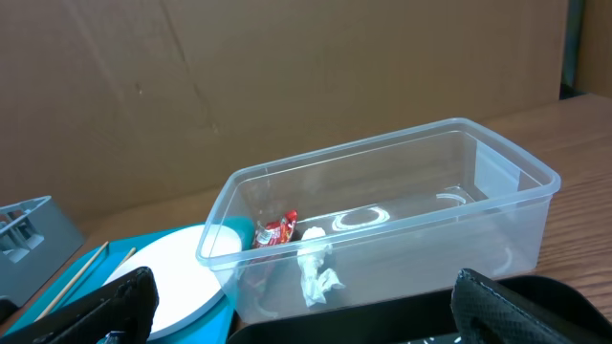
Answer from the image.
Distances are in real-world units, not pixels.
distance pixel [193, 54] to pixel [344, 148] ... 32.6 centimetres
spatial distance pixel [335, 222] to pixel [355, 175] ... 7.0 centimetres
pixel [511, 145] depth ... 30.2 centimetres
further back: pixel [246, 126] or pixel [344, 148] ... Pixel [246, 126]
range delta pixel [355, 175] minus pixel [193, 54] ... -11.3 centimetres
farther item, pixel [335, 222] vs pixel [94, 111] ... Pixel [94, 111]
